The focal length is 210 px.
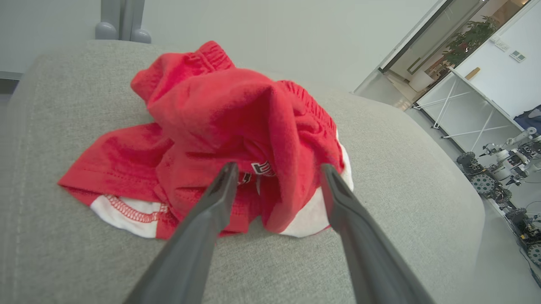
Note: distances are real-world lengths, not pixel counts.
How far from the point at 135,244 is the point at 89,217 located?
0.04m

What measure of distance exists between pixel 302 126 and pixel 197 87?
6.4cm

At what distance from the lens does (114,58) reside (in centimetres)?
22.6

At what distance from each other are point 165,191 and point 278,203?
77 mm

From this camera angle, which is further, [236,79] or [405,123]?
[405,123]

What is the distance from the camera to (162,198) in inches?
5.60

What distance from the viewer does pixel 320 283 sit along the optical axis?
16.7 centimetres

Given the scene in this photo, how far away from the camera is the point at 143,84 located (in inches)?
5.33

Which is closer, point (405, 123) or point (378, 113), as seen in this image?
point (378, 113)

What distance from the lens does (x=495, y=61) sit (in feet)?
8.53

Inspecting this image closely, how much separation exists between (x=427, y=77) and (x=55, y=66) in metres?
5.09

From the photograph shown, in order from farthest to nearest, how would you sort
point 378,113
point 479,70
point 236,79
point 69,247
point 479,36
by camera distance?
point 479,36, point 479,70, point 378,113, point 69,247, point 236,79

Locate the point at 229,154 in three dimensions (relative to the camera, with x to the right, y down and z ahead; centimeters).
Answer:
(-2.4, 0.2, 11.9)

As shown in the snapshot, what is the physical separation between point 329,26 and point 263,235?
0.73m

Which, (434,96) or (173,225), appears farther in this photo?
(434,96)

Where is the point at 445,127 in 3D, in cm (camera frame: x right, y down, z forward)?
(268.7, -37.2, 310.5)

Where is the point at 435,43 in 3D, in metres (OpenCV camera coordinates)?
(3.035, -1.990, 3.694)

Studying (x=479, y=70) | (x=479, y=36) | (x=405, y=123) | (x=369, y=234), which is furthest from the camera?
(x=479, y=36)

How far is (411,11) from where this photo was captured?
0.76 metres

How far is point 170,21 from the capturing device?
483 mm

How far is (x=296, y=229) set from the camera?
180 mm

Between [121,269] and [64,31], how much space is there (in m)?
0.54

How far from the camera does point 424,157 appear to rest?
52.7 cm
